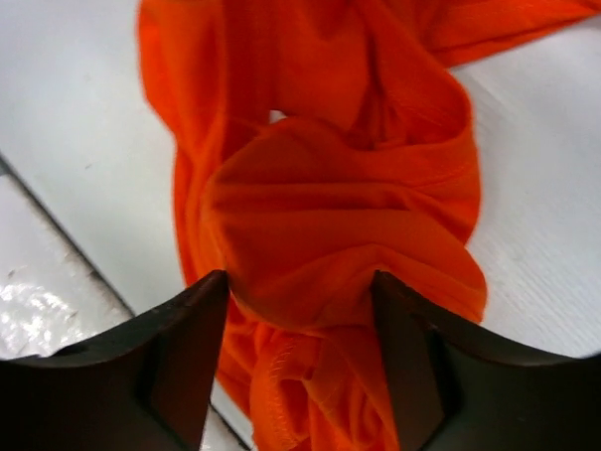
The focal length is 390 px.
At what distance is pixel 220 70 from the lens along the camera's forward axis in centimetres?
17.2

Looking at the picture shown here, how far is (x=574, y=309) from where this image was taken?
7.53 inches

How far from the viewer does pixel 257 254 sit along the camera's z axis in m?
0.139

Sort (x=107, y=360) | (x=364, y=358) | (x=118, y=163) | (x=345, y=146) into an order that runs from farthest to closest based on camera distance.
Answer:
(x=118, y=163) > (x=345, y=146) > (x=364, y=358) > (x=107, y=360)

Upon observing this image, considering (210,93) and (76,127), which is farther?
(76,127)

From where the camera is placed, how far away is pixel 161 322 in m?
0.093

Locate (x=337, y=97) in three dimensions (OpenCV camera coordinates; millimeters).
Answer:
(16, -57, 175)

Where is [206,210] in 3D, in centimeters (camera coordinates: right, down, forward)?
(-3.5, -0.6, 14.4)

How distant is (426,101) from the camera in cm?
17.9

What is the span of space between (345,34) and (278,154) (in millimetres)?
64

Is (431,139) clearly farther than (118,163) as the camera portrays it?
No

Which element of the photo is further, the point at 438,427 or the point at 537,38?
the point at 537,38

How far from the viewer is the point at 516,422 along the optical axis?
54 mm

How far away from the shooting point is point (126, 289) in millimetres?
242

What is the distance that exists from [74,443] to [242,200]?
9.8 cm

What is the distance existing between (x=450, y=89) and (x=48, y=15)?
0.253 meters

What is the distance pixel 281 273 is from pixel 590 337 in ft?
0.529

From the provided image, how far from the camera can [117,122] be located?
9.46 inches

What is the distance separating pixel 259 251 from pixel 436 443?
8.1cm

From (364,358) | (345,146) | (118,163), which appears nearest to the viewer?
(364,358)

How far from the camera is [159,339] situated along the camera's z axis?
0.084 meters

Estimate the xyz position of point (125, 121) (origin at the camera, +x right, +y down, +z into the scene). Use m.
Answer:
(-0.108, -0.064, 0.239)

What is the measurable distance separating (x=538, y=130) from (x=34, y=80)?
0.992ft
